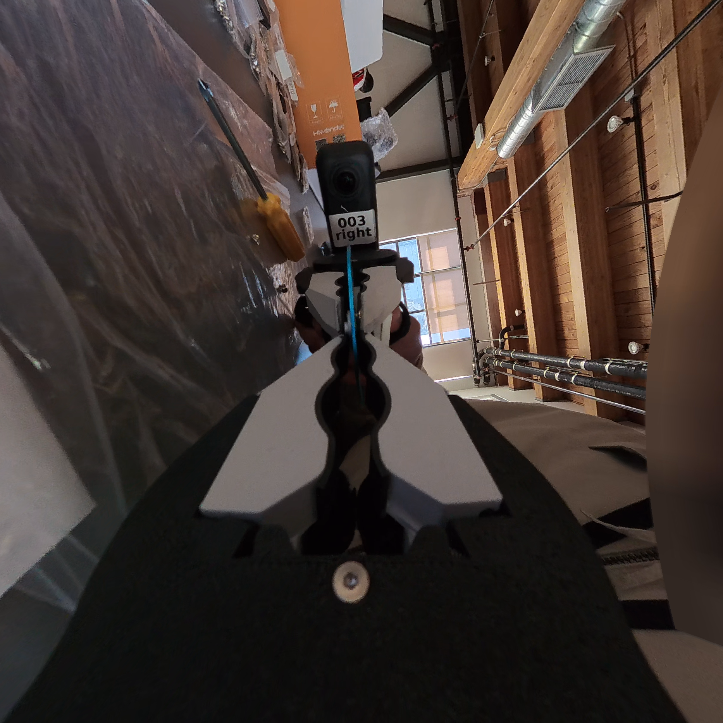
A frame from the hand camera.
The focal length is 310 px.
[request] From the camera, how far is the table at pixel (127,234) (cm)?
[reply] About 9.2 cm
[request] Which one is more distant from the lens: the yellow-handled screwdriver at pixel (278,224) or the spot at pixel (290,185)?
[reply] The spot at pixel (290,185)
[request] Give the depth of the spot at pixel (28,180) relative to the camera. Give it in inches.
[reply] About 2.6 in
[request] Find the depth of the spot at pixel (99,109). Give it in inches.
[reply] About 3.5 in
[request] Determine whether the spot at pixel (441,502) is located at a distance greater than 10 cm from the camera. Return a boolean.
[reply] False
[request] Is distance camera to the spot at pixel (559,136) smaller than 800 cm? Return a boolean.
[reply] True
